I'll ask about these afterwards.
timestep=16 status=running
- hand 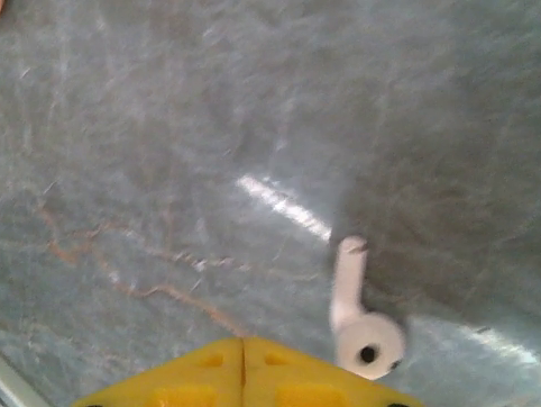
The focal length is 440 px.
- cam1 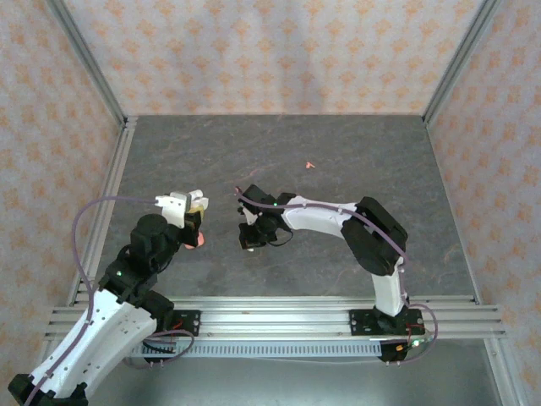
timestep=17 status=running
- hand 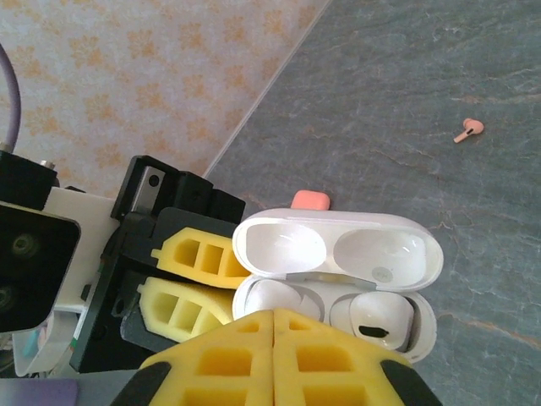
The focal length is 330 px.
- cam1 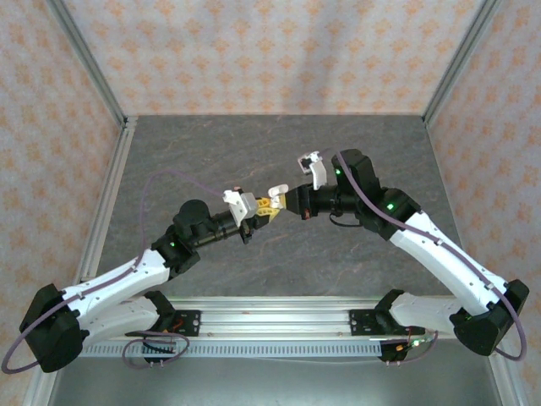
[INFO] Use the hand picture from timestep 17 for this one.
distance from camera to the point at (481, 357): 0.297 m
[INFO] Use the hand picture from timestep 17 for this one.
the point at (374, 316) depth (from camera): 0.091 m
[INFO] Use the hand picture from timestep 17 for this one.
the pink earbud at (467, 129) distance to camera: 0.373 m
